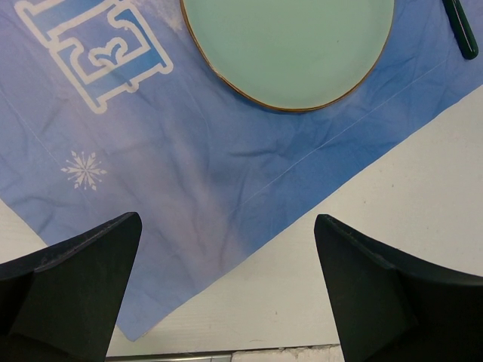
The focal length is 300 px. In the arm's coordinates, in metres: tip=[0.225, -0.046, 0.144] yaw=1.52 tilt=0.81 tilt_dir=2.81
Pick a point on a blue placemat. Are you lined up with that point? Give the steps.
Blue placemat: at (119, 124)
Spot straight below the gripper: (194, 188)
Offset right in the image ≈ -0.063 m
Offset up in the image ≈ 0.057 m
Image right, in the arm's axes = (cos(yaw), sin(yaw)) = (cos(1.52), sin(1.52)) = (0.051, 0.999)
Image up, in the arm's axes = (-sin(yaw), cos(yaw)) = (-0.999, 0.051)
Move = offset right · image right + offset up · image up = -0.063 · (0.051, 0.999) + 0.057 · (-0.999, 0.051) = (-0.060, -0.060) m
Target = tip + move = (0.225, -0.046) + (-0.060, -0.060) = (0.165, -0.106) m
Distance to move = √((-0.060)² + (-0.060)²) = 0.085 m
Lined up (within 0.02 m)? 0.085 ≥ 0.02, so no
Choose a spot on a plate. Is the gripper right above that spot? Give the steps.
Plate: at (290, 54)
Spot straight below the gripper: (194, 188)
Offset right in the image ≈ 0.088 m
Offset up in the image ≈ 0.123 m
Image right, in the arm's axes = (cos(yaw), sin(yaw)) = (cos(1.52), sin(1.52)) = (0.051, 0.999)
Image up, in the arm's axes = (-sin(yaw), cos(yaw)) = (-0.999, 0.051)
Move = offset right · image right + offset up · image up = 0.088 · (0.051, 0.999) + 0.123 · (-0.999, 0.051) = (-0.118, 0.094) m
Target = tip + move = (0.225, -0.046) + (-0.118, 0.094) = (0.107, 0.048) m
Distance to move = √((-0.118)² + 0.094²) = 0.151 m
Lined up (within 0.02 m)? 0.151 ≥ 0.02, so no
